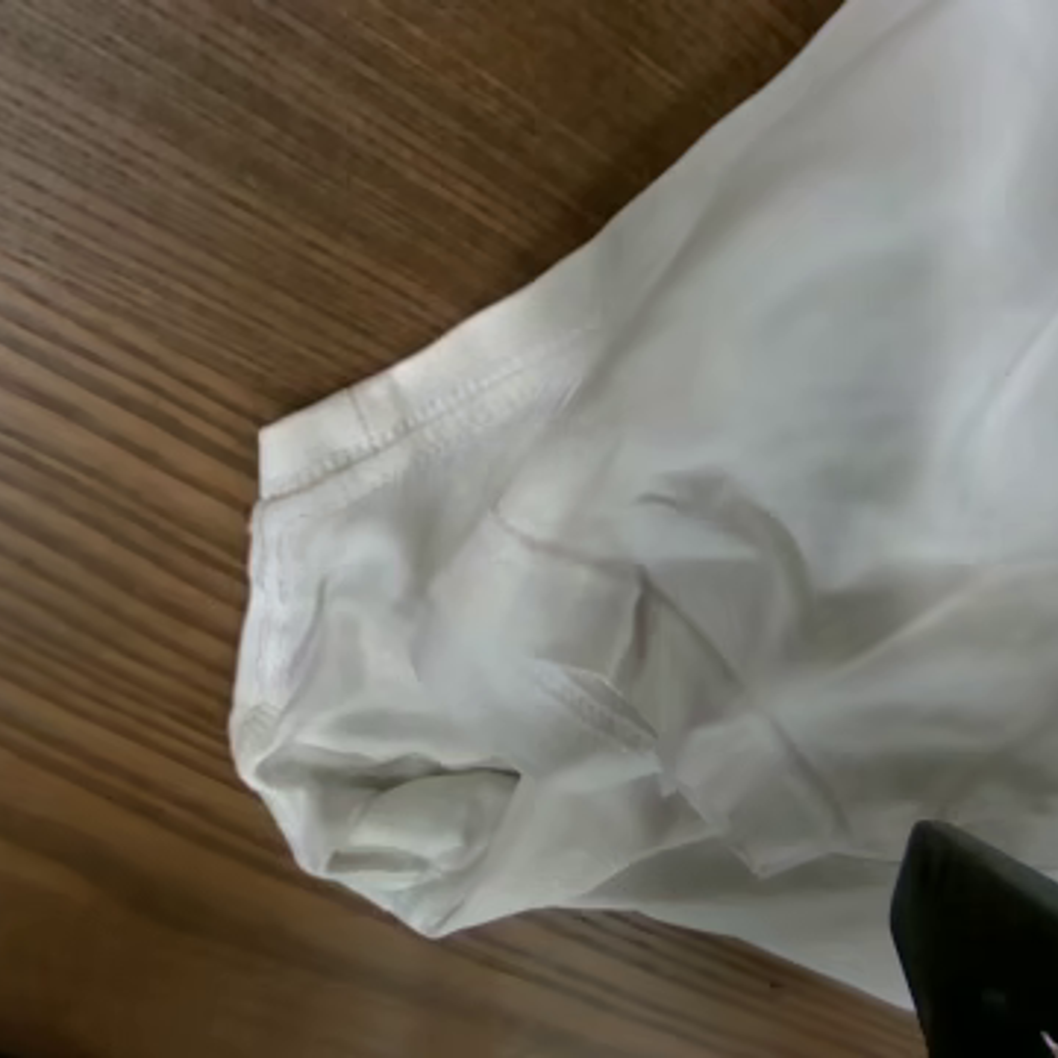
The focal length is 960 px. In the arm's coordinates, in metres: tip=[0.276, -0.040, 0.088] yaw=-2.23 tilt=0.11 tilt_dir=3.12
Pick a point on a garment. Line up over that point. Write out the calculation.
Garment: pixel (841, 533)
Spot straight below the gripper: (404, 435)
Gap right in the picture ≈ 0.087 m
Gap up in the picture ≈ -0.021 m
Picture right, in the arm's axes = (cos(yaw), sin(yaw)) = (cos(-2.23), sin(-2.23)) = (-0.612, -0.790)
Picture up, in the arm's axes = (-sin(yaw), cos(yaw)) = (0.790, -0.612)
Move = gap right · picture right + gap up · picture up = 0.087 · (-0.612, -0.790) + (-0.021) · (0.790, -0.612) = (-0.070, -0.056) m
New position = tip + move = (0.276, -0.040) + (-0.070, -0.056) = (0.206, -0.096) m
Distance to move = √((-0.070)² + (-0.056)²) = 0.090 m
Lined up to begin with (within 0.02 m)? 0.090 ≥ 0.02, so no
